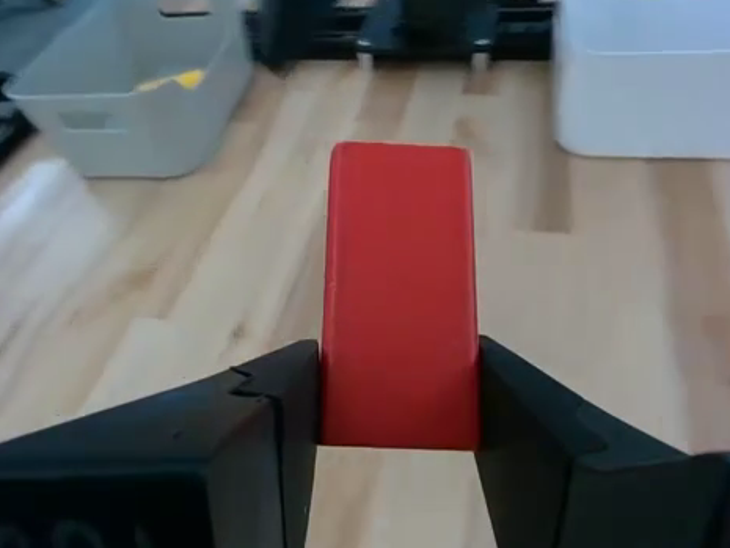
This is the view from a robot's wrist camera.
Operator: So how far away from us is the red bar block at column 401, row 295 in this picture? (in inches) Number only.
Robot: 4.1
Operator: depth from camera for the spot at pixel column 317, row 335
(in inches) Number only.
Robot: 11.8
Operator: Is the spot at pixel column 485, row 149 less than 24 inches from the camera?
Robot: Yep
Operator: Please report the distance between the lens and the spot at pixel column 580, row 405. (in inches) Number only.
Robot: 3.0
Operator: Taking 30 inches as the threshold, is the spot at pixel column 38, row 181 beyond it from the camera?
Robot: Nope
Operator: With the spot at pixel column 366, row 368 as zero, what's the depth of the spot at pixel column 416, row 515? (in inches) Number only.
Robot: 5.2
